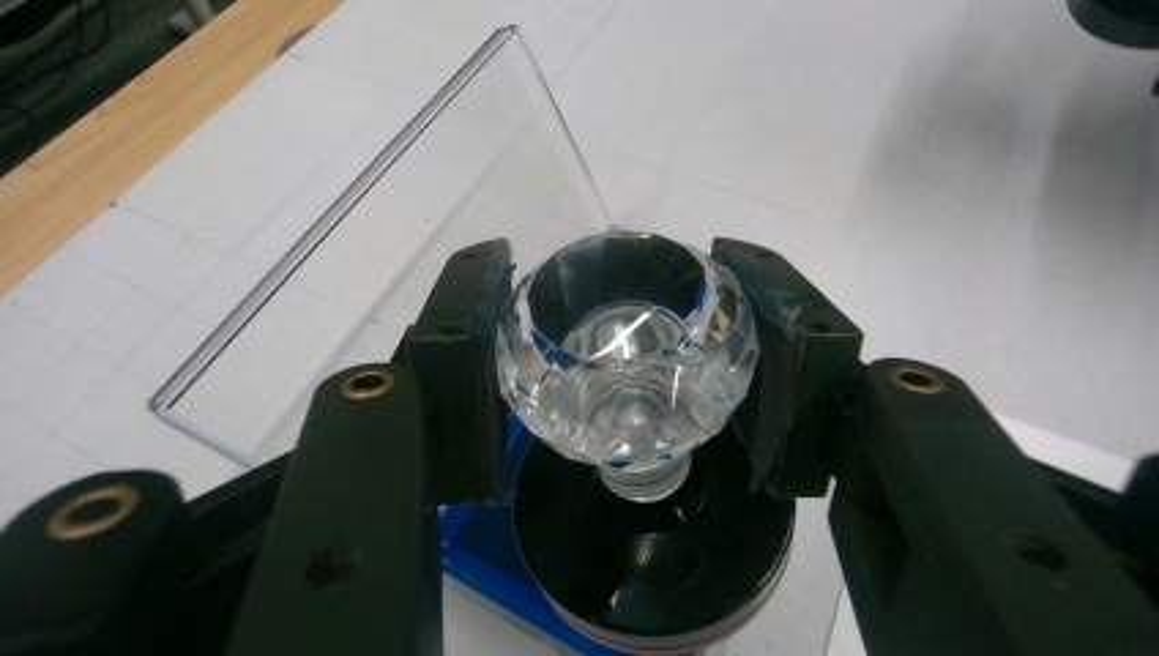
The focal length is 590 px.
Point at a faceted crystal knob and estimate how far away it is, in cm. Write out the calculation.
Position in the image: (602, 384)
Endpoints: (526, 277), (727, 420)
Span in the image = sqrt((727 - 526)**2 + (420 - 277)**2) = 247 px
Actual span ~ 4.0 cm
Depth = focal length * actual span / span in the image = 590 * 4.0 / 247 = 9.6 cm
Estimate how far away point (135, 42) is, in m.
1.477
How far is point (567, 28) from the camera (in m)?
0.319
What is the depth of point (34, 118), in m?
1.354
